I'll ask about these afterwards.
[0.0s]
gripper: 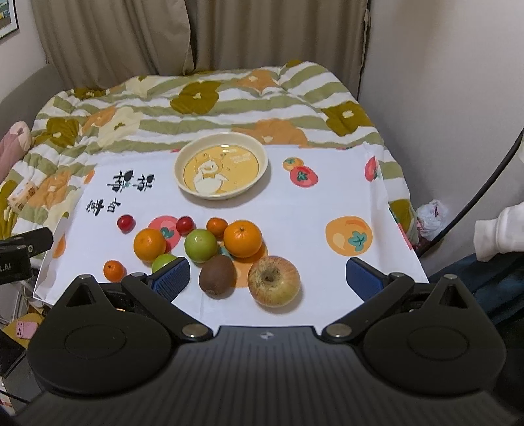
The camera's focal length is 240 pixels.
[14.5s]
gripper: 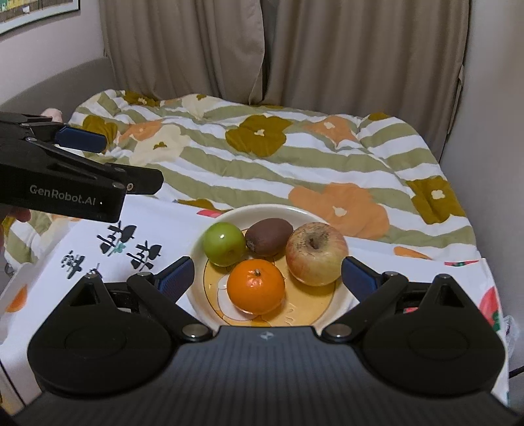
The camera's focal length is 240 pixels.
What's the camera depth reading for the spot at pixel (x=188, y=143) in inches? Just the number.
34.8
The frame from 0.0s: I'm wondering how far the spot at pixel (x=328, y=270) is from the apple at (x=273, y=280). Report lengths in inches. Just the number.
4.4
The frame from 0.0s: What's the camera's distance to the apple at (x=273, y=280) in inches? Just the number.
12.1
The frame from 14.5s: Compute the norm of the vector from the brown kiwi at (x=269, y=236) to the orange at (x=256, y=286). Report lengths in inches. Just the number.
3.0
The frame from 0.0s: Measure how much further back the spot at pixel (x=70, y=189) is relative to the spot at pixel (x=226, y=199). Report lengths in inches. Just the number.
10.9
